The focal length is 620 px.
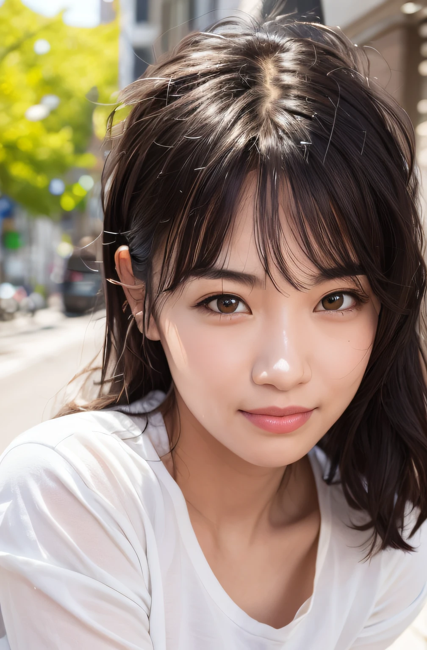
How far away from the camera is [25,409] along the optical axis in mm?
5785

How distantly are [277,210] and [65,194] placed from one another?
18622mm

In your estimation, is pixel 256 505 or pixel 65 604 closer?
pixel 65 604

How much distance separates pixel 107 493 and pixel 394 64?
3.99m

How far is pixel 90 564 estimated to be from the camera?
1.14 meters

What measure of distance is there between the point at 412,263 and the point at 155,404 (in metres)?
0.70

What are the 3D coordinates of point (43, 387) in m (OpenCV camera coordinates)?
(-1.89, 0.70, 6.86)

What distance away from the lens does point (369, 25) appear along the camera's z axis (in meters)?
4.45

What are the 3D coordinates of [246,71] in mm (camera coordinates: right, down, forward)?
(68, -522, 1272)

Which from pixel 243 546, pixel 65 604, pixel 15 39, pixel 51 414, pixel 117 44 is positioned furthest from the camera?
pixel 117 44

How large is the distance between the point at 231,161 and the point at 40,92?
48.5ft

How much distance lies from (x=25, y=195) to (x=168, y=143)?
1596 centimetres

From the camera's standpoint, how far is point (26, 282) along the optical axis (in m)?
21.9

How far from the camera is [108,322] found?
1.55 m

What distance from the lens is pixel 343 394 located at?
1.24 metres

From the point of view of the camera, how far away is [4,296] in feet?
45.1

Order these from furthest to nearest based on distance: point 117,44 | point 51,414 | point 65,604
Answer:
1. point 117,44
2. point 51,414
3. point 65,604

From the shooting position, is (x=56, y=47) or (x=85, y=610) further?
(x=56, y=47)

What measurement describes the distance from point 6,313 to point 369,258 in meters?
13.7

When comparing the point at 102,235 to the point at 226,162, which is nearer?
the point at 226,162

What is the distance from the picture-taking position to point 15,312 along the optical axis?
14305 mm

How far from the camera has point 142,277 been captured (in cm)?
136

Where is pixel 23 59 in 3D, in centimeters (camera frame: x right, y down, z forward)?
(-417, -582, 1352)
